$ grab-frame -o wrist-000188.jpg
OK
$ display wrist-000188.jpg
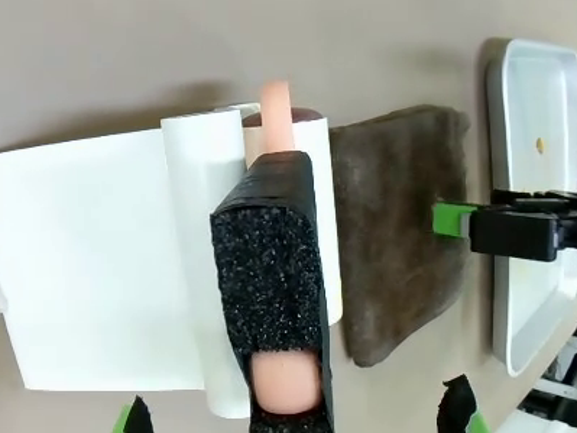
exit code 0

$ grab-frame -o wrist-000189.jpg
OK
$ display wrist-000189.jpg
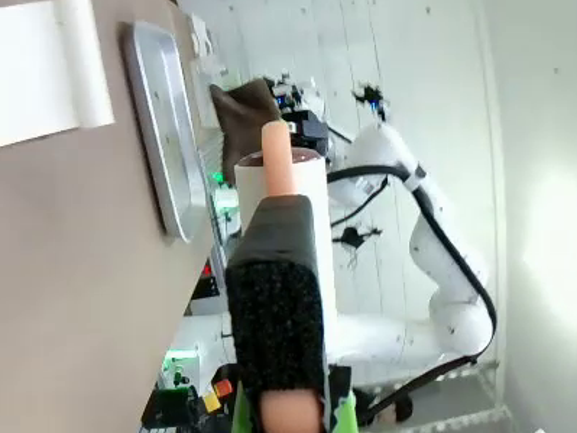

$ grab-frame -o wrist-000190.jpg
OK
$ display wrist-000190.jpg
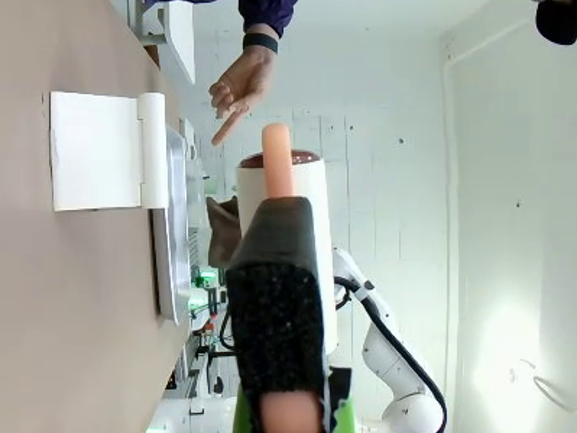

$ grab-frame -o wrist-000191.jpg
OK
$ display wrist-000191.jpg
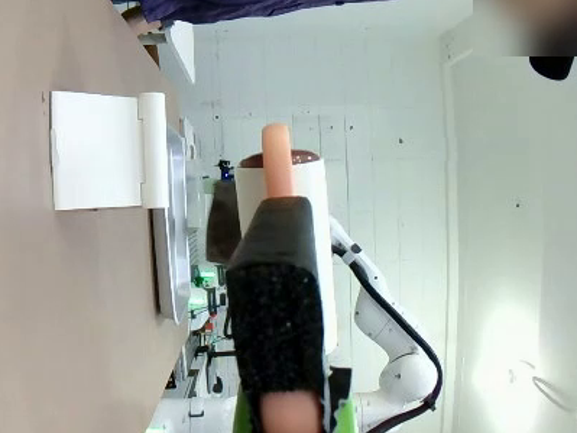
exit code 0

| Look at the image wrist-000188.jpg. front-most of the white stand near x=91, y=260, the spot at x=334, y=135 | the white stand near x=91, y=260 |
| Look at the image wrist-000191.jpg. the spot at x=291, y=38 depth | 419.7 cm |
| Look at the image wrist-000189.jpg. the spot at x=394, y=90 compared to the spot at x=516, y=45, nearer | the spot at x=516, y=45 |
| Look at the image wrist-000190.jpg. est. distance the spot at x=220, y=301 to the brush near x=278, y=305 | 248.9 cm |
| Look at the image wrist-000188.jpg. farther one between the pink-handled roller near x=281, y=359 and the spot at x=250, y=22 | the spot at x=250, y=22 |
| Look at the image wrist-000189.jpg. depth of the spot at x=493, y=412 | 386.6 cm |
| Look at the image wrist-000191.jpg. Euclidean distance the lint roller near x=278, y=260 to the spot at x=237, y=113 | 421.0 cm |
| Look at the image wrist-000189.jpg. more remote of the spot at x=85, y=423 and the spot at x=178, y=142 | the spot at x=178, y=142 |
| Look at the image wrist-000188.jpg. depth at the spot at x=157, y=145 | 17.4 cm |
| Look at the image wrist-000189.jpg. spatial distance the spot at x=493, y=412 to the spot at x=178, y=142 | 384.3 cm |
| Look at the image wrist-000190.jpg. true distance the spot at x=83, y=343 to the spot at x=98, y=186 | 15.4 cm |
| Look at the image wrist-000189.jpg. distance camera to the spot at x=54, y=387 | 38.6 cm |
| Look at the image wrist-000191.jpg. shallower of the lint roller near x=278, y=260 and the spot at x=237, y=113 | the lint roller near x=278, y=260 |
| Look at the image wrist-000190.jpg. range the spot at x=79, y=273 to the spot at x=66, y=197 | 8.9 cm |
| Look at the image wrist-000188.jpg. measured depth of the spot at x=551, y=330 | 62.0 cm |
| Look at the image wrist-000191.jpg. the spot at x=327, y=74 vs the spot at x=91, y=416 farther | the spot at x=327, y=74 |
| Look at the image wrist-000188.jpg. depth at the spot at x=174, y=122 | 15.9 cm |
